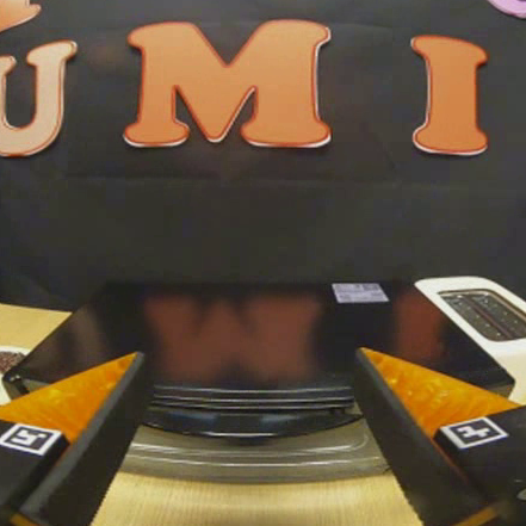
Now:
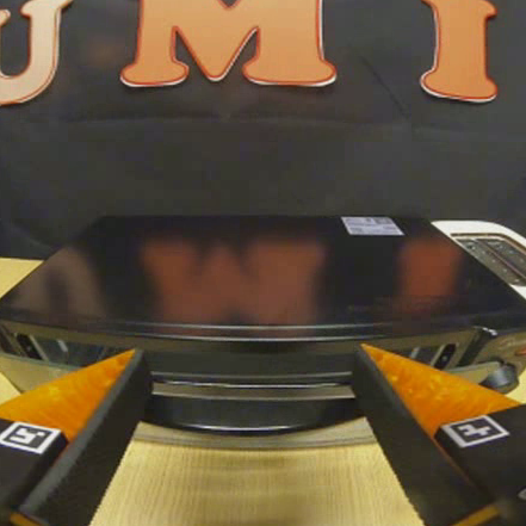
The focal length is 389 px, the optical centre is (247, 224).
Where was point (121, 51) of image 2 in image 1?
[124, 108]
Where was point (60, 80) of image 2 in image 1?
[65, 135]
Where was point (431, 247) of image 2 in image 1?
[416, 309]
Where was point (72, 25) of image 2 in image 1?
[76, 78]
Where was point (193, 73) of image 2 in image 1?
[194, 133]
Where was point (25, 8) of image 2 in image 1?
[30, 57]
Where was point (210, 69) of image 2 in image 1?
[210, 130]
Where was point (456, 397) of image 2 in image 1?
on the gripper
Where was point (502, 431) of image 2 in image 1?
on the gripper
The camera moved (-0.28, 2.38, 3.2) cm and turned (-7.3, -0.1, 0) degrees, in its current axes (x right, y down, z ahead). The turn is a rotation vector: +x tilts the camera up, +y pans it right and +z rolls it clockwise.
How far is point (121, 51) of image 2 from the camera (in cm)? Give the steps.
In image 1: (124, 108)
Lens distortion: too large to triangulate
Depth by eye ~ 61.9 cm
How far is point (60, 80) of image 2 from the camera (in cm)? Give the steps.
In image 1: (65, 135)
Lens distortion: too large to triangulate
Depth by eye ~ 64.3 cm
